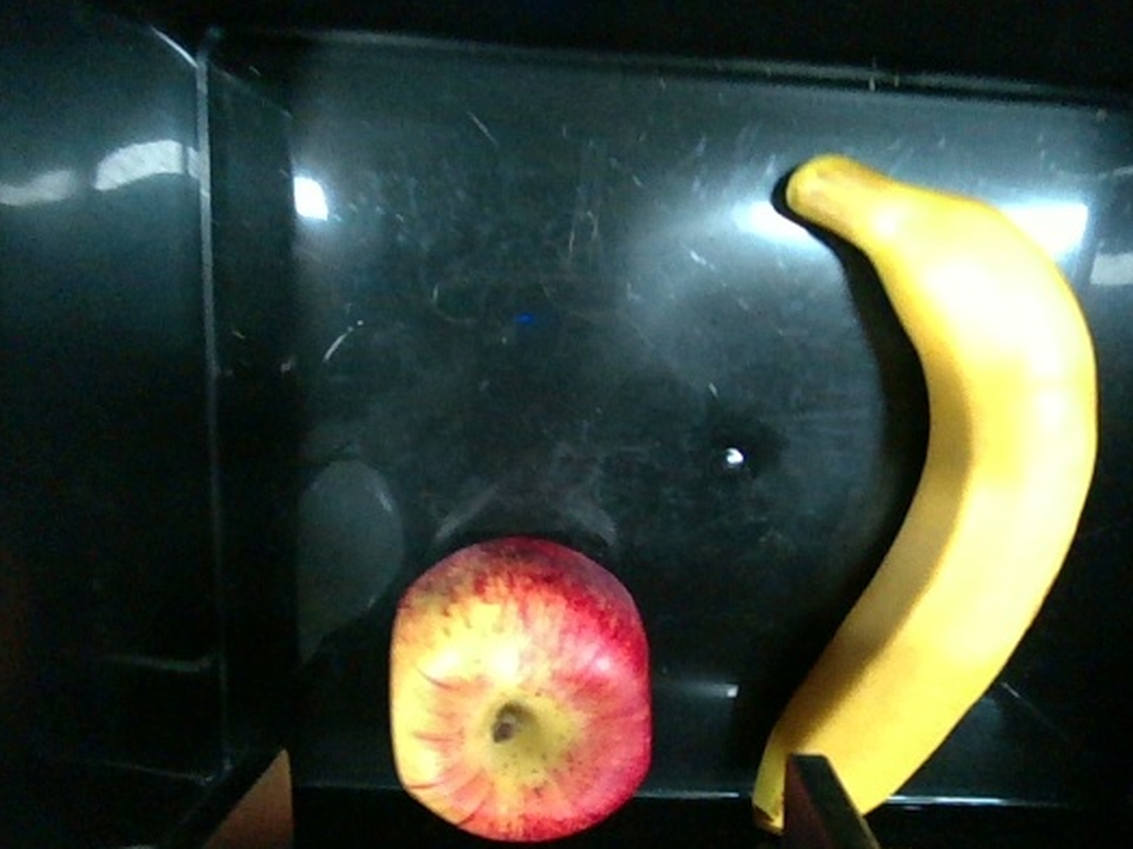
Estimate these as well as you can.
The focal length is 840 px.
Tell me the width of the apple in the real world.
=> 6.0 cm
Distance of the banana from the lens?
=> 21.6 cm
